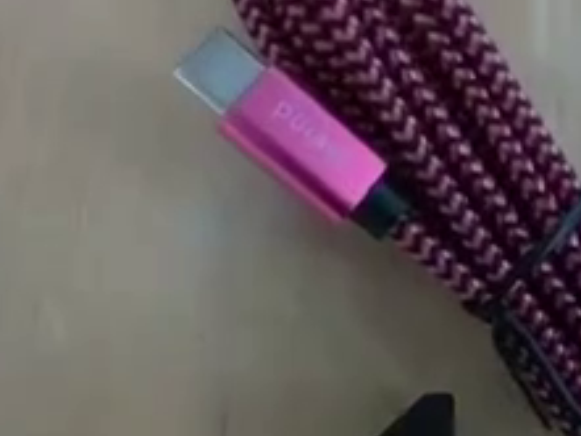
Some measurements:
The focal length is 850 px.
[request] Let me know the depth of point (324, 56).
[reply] Estimated at 10.2 cm.
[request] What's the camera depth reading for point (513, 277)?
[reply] The depth is 9.8 cm.
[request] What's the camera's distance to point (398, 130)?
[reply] About 9.9 cm from the camera.
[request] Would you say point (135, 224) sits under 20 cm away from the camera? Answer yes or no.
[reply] yes
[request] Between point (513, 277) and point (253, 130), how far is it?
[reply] approx 3.4 cm
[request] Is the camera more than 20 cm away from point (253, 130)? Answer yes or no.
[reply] no
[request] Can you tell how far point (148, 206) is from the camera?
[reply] 11.3 cm, roughly.
